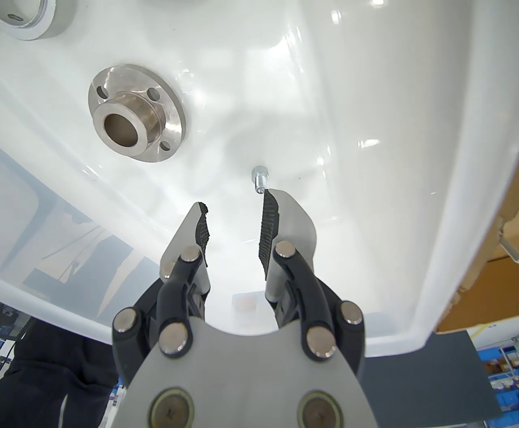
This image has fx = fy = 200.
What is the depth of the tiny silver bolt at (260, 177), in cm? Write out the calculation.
Actual size ≈ 2.0 cm
Opposite edges: (260, 165), (260, 193)
Size in pixels = 193 − 165 = 28 px
Distance from the camera = focal length × actual size / size in pixels = 200 × 2.0 / 28 = 14.3 cm
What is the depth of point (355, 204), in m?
0.158
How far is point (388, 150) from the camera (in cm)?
12.4
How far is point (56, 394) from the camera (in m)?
0.501
